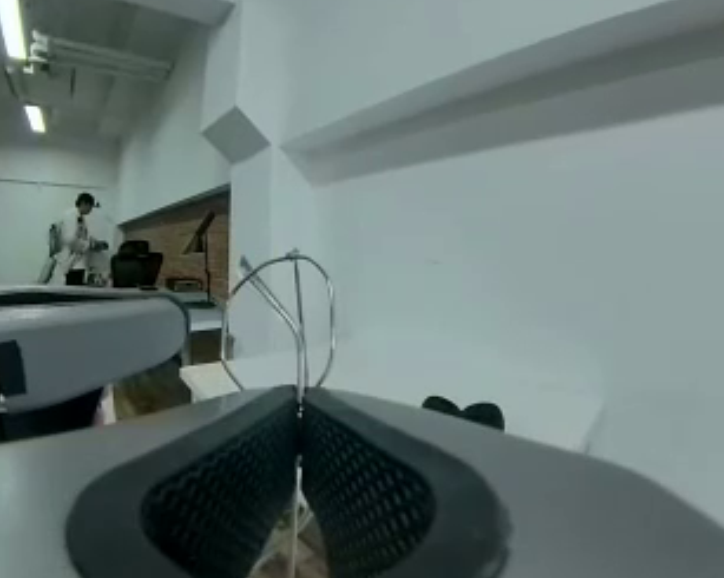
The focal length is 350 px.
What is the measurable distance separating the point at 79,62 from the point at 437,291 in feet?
11.856

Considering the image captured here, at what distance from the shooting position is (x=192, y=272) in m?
2.630

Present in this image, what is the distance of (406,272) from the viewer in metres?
1.072

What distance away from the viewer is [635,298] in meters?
0.647

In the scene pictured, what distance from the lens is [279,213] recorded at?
1280mm

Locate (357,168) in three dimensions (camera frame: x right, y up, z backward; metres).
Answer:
(-0.011, 0.414, -1.185)

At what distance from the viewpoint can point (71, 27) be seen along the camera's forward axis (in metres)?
2.191

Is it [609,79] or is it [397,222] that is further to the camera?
[397,222]

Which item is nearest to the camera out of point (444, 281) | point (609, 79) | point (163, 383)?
point (609, 79)

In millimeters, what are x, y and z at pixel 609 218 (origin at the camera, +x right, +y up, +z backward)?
(513, 126, -665)

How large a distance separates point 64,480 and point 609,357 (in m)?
0.862

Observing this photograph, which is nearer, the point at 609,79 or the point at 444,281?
the point at 609,79

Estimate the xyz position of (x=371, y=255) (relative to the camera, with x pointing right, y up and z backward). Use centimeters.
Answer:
(3.2, 10.7, -117.6)

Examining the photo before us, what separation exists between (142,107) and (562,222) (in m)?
5.010

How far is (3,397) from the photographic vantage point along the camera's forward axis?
86 millimetres

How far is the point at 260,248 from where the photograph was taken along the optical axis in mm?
1323

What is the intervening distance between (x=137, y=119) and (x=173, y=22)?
7.072 ft

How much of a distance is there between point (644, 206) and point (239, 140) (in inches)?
53.14

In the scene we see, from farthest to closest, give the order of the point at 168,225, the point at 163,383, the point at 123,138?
the point at 123,138, the point at 168,225, the point at 163,383

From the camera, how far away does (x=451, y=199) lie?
935 mm

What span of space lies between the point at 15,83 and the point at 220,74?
3.552 meters

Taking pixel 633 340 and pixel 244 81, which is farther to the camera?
pixel 244 81

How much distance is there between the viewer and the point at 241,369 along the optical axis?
0.938 meters
